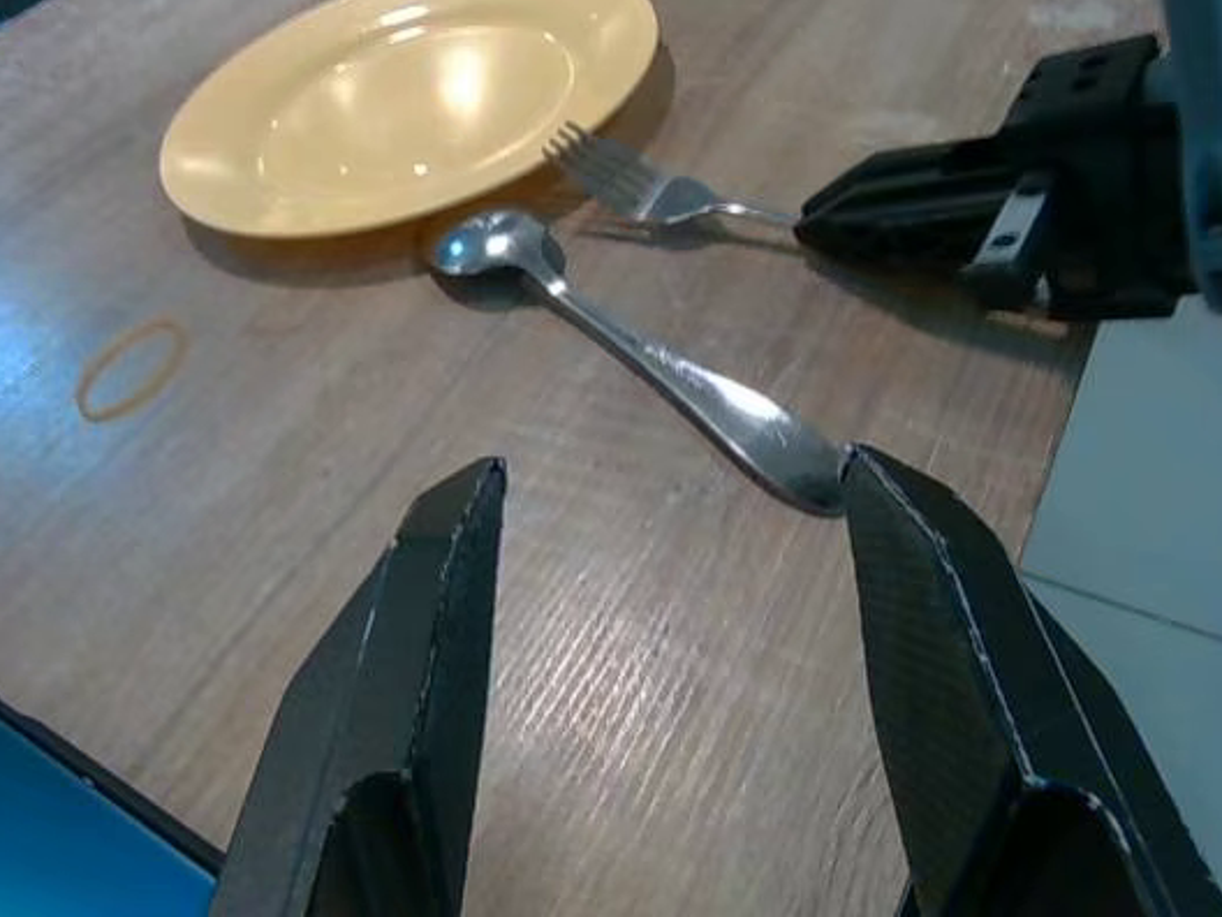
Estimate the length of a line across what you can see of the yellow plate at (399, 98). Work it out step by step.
Real span ≈ 20.9 cm
Edge pixels: (163, 177), (653, 14)
Span in the image = √((653 − 163)² + (177 − 14)²) = 516 px
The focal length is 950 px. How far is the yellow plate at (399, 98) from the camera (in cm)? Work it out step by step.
Distance from the camera = focal length × real span ÷ span in the image = 950 × 20.9 ÷ 516 = 38.5 cm
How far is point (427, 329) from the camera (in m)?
0.300
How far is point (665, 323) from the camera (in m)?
0.280
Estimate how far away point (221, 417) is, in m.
0.291
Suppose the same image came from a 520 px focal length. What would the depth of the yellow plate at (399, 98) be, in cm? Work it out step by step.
Distance from the camera = focal length × real span ÷ span in the image = 520 × 20.9 ÷ 516 = 21.1 cm
